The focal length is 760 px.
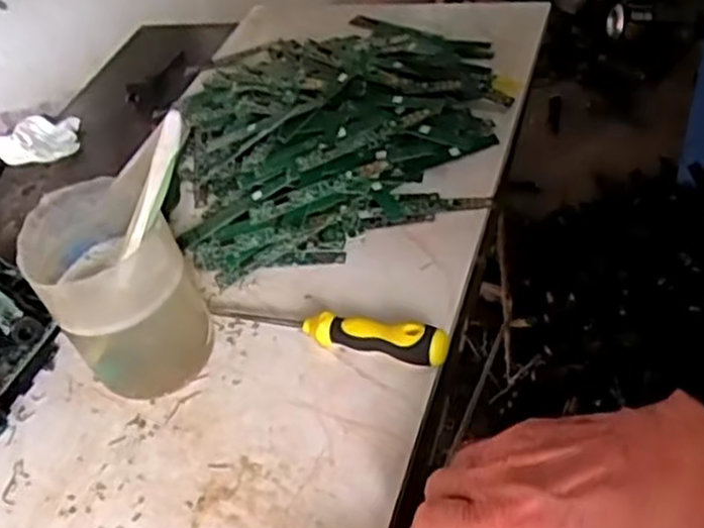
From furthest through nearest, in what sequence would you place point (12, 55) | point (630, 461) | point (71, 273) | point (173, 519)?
point (12, 55) > point (71, 273) > point (173, 519) > point (630, 461)

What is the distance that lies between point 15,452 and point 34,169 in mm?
290

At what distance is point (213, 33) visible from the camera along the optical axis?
76.1 centimetres

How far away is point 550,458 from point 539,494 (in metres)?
0.02

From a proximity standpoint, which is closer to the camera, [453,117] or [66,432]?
[66,432]

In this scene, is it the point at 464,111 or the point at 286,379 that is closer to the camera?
the point at 286,379

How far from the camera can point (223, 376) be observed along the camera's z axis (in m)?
0.44

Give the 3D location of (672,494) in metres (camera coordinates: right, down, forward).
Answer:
(0.116, 0.084, 0.276)

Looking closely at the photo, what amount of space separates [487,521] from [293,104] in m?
0.35

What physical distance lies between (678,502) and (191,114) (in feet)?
1.53

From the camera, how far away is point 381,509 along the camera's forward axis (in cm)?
36.4

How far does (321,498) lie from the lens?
0.38m

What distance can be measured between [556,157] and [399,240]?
2.088ft

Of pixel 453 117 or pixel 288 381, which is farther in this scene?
pixel 453 117

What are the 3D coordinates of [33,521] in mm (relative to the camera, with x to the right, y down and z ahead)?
(-163, 132, 392)

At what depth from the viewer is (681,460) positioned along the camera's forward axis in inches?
11.08

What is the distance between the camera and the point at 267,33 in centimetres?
70.7

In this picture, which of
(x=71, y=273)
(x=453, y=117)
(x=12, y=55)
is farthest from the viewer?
(x=12, y=55)

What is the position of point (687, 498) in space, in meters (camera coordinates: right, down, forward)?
(0.121, 0.085, 0.274)

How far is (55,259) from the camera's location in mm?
414

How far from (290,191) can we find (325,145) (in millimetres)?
41

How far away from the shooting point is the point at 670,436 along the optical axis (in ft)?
0.95

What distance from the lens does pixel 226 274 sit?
0.49 metres
